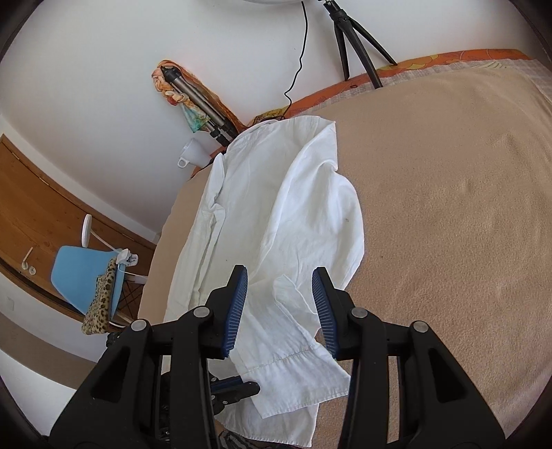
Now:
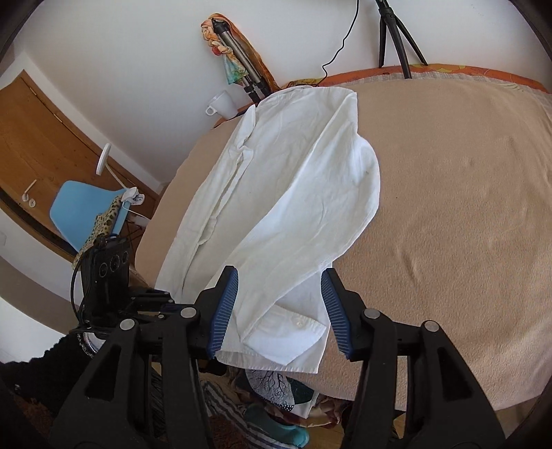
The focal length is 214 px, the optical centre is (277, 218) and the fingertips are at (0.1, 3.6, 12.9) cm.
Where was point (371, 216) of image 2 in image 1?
[348, 279]
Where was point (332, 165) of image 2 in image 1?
[307, 212]
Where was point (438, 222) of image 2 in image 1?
[434, 280]
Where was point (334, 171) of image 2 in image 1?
[309, 218]
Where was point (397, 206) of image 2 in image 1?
[384, 268]
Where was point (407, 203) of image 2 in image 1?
[395, 263]
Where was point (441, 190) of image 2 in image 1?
[436, 236]
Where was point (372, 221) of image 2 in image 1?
[352, 289]
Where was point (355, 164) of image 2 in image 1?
[333, 209]
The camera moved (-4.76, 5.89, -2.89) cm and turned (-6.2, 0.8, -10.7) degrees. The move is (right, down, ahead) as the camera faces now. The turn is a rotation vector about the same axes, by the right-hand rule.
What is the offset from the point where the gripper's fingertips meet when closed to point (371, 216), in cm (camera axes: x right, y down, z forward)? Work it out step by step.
Match in image 1: (348, 279)
Lens distortion: too large to triangulate
Estimated depth ≈ 22.0 cm
Right of the camera ≈ 10.4 cm
Down from the camera ≈ -0.3 cm
From the fingertips = (right, down, depth) - fingertips = (10.4, -0.3, 22.0) - (0.1, 3.6, 12.9) = (10.3, -3.9, 9.1) cm
Between the fingers? no
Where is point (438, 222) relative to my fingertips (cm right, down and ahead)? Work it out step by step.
Match in image 1: (434, 280)
Lens distortion: too large to triangulate
Estimated depth ≈ 18.0 cm
Right of the camera ≈ 17.2 cm
Down from the camera ≈ 0.4 cm
From the fingertips = (right, down, depth) - fingertips = (17.2, 0.4, 18.0) - (0.1, 3.6, 12.9) = (17.1, -3.2, 5.1) cm
Between the fingers? no
